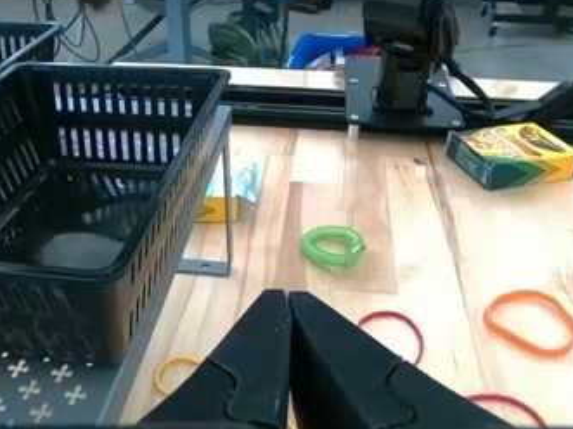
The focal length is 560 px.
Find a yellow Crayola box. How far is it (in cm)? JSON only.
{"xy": [513, 156], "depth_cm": 52.9}
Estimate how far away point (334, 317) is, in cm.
9.1
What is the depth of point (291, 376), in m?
0.09
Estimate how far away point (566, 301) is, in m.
0.41
